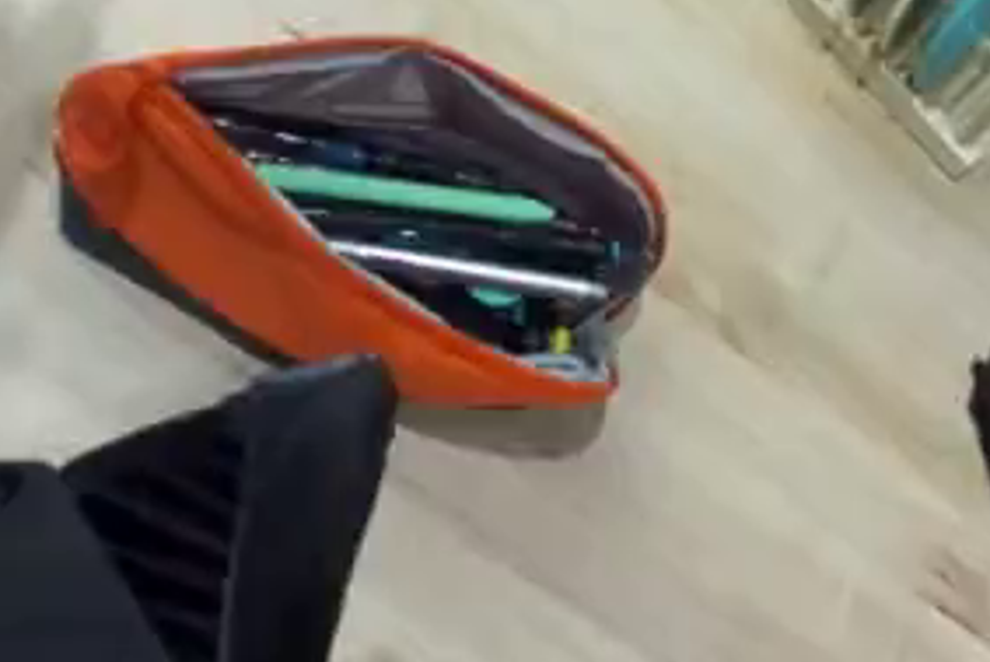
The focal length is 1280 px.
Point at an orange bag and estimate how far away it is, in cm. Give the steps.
Pixel: (176, 211)
Opposite edges: (56, 116), (641, 284)
Apparent span = sqrt((641 - 56)^2 + (284 - 116)^2) = 609 px
Real span: about 22.0 cm
Depth = focal length * real span / apparent span = 1280 * 22.0 / 609 = 46.2 cm
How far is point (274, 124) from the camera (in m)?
0.48
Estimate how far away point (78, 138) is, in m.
0.45
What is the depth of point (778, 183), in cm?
61.2
